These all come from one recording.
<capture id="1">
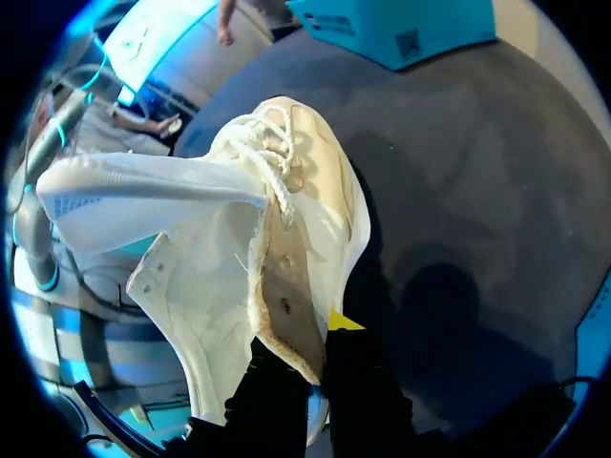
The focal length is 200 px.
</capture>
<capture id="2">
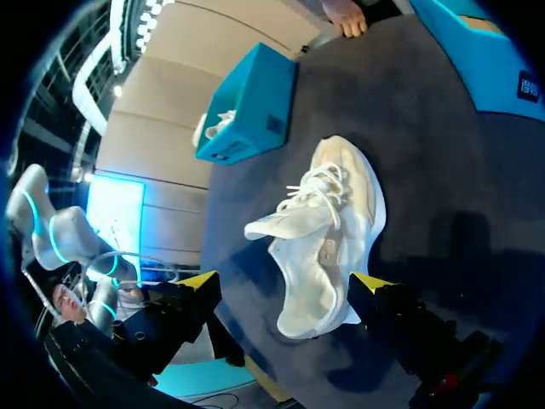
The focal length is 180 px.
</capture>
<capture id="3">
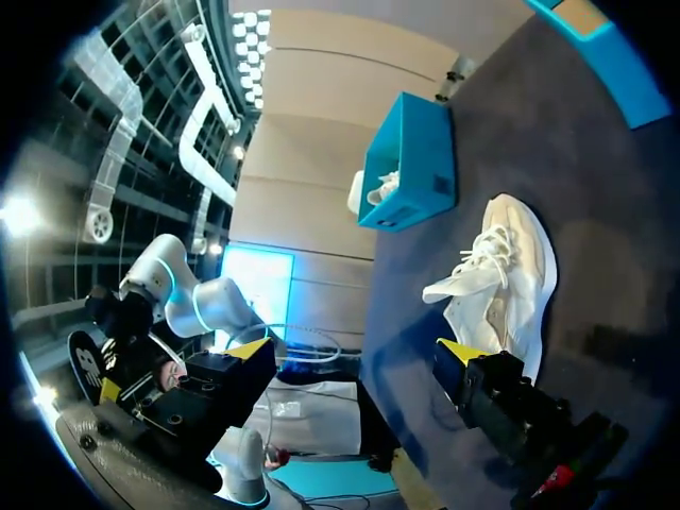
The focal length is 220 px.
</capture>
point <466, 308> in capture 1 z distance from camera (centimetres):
13.0
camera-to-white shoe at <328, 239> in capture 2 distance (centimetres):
17.2
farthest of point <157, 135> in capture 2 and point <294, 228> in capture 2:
point <157, 135> in capture 2
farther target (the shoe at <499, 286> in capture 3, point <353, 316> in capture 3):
point <353, 316> in capture 3
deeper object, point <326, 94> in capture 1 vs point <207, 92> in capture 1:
point <207, 92> in capture 1
